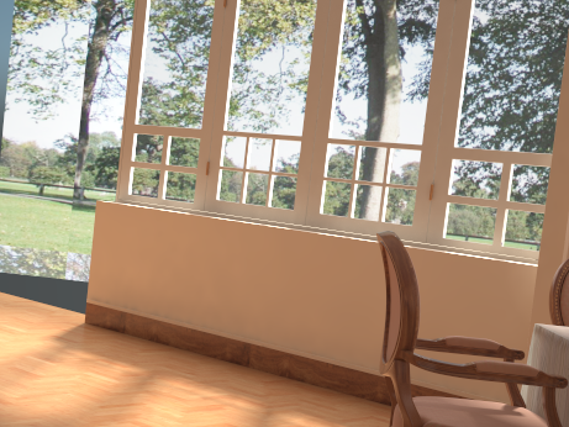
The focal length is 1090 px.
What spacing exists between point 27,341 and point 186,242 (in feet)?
3.53

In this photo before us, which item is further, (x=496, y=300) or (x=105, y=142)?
(x=105, y=142)

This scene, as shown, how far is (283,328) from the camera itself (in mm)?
5932

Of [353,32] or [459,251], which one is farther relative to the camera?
[353,32]

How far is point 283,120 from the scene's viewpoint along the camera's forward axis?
6251mm

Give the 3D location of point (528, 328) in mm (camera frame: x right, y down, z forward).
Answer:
(1106, 521, 4888)

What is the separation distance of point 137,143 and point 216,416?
2819 millimetres

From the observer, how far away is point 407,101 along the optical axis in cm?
565

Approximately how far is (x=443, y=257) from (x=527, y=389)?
5.91 feet

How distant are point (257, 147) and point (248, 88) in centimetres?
36

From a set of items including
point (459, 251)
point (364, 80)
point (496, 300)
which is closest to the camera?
point (496, 300)

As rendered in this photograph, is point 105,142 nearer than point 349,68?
No

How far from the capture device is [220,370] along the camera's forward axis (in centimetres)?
589

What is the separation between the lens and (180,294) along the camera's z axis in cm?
652

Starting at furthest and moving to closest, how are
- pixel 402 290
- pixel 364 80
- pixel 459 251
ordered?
pixel 364 80
pixel 459 251
pixel 402 290

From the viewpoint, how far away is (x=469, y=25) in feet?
17.7

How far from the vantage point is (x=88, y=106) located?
13024mm

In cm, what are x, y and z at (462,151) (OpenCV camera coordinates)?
(88, -31, 539)

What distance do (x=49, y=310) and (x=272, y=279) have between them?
222cm

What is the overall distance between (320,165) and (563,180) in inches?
68.2

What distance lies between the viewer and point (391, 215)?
567 centimetres

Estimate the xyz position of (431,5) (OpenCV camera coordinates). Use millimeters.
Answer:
(744, -1047, 5584)

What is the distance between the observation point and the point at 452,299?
5.18m
